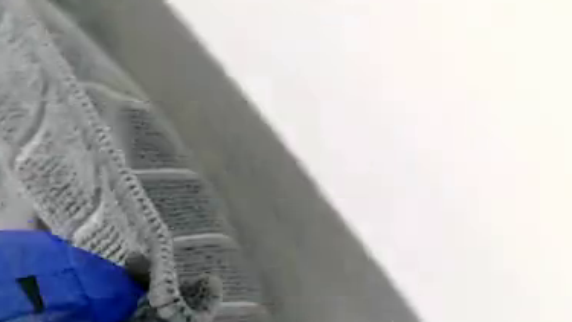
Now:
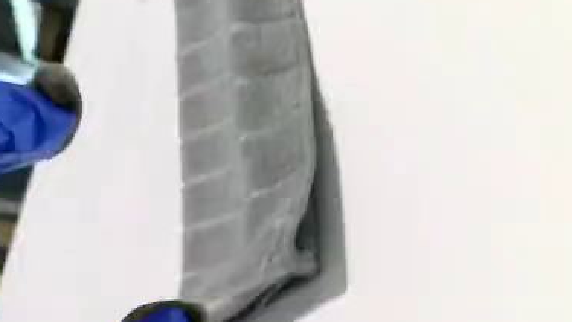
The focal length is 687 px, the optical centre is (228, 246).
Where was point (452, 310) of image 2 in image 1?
out of view
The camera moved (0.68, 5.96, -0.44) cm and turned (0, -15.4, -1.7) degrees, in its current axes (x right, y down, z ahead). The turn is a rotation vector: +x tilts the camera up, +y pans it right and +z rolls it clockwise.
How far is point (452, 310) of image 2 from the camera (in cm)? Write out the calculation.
Same point in image 1: out of view, so can't triangulate
Estimated depth ≈ 22.0 cm
